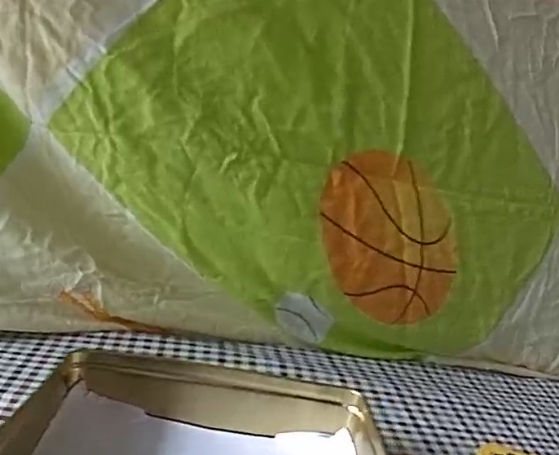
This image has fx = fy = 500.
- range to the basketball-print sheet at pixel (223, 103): 407mm
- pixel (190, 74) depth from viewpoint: 398mm
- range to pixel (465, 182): 470mm
